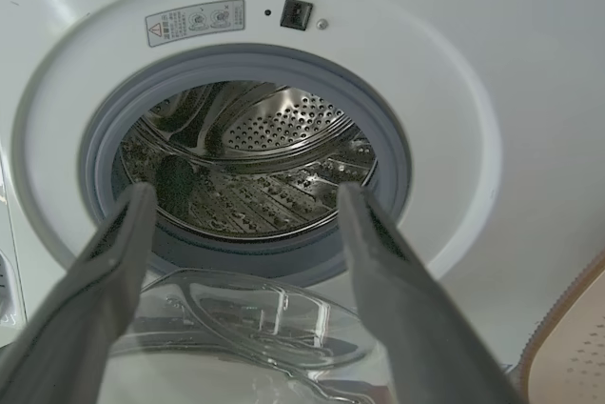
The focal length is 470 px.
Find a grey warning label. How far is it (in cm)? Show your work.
Pixel: (206, 18)
Edge pixels: (147, 31), (243, 12)
Size in the image = √((243 - 147)² + (31 - 12)²) = 98 px
Real size ≈ 8.0 cm
Distance from the camera = focal length · real size / size in the image = 470 · 8.0 / 98 = 38.4 cm
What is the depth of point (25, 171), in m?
0.479
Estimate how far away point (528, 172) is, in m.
0.450
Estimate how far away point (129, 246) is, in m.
0.095
